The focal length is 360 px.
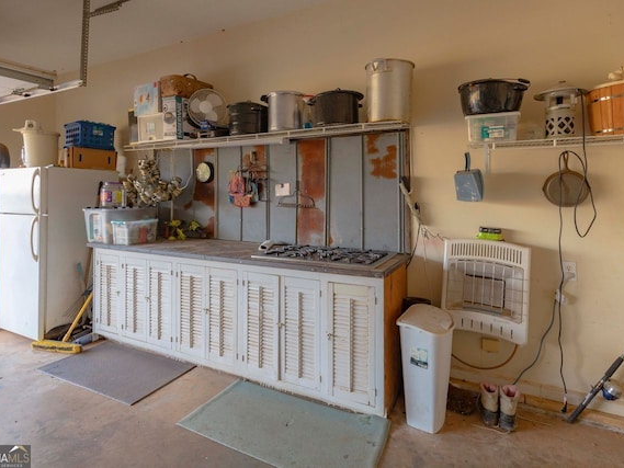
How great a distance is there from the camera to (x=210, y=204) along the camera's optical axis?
355cm

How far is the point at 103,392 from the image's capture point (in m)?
2.51

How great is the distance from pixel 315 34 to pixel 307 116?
2.46ft

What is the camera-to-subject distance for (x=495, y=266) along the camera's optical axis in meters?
2.40

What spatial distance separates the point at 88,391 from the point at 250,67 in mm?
2914

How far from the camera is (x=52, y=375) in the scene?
2.76m

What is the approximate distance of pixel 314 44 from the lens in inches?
118

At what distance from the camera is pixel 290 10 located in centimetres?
306

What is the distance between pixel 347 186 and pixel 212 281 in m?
1.27

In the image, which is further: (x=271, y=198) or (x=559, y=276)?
(x=271, y=198)

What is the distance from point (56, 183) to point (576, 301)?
4.27 meters

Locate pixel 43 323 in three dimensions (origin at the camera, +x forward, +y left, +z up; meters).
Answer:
(3.31, 2.44, -0.82)

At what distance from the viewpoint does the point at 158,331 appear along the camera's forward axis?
9.92 ft

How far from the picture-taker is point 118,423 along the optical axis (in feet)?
7.22

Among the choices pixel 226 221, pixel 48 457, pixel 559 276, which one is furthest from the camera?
pixel 226 221

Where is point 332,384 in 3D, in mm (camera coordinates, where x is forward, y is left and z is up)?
(2328, -134, -962)

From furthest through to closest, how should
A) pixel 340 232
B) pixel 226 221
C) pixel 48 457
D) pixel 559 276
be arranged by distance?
pixel 226 221, pixel 340 232, pixel 559 276, pixel 48 457

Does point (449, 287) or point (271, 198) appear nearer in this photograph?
point (449, 287)

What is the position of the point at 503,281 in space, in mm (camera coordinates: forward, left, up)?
(2384, -1261, -310)

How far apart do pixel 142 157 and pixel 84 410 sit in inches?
103

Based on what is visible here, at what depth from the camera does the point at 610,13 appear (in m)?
2.14

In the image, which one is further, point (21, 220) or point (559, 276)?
point (21, 220)

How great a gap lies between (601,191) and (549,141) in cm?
47
